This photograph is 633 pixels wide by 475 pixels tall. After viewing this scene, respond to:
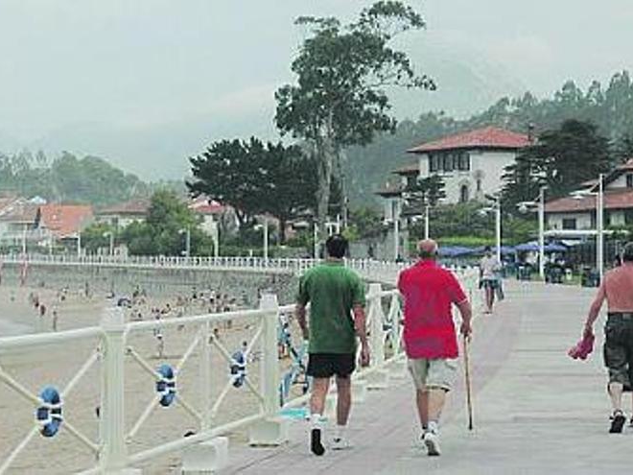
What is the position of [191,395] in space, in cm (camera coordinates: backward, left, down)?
(-1056, 92, 116)

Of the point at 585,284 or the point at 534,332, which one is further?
the point at 585,284

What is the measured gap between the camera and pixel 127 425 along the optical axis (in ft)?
30.7

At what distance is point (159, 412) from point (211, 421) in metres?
0.99

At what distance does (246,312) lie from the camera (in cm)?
1135

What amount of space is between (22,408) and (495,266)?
3116 cm

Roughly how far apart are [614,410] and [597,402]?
2.50 metres

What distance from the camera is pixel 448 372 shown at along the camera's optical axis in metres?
11.1

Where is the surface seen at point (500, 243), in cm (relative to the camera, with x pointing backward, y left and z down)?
(-7777, -988, 31)

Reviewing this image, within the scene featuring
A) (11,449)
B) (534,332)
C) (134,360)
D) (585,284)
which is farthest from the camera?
(585,284)

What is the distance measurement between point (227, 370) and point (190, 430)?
2.40 feet

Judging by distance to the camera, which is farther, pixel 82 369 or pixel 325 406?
pixel 325 406

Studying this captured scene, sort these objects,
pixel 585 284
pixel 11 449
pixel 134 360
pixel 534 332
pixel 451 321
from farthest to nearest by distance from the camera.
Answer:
pixel 585 284
pixel 534 332
pixel 451 321
pixel 134 360
pixel 11 449

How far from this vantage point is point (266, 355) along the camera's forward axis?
1197 centimetres

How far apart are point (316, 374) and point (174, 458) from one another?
4.53ft

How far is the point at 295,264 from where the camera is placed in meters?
78.3

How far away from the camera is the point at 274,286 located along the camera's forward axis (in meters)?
78.0

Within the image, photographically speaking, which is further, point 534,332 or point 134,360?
point 534,332

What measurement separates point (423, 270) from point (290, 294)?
2479 inches

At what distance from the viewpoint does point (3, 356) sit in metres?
7.65

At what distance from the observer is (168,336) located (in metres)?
10.8

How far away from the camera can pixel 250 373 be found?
11623 millimetres

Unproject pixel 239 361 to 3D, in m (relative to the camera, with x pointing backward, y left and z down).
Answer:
(-11.32, 0.61, 0.97)
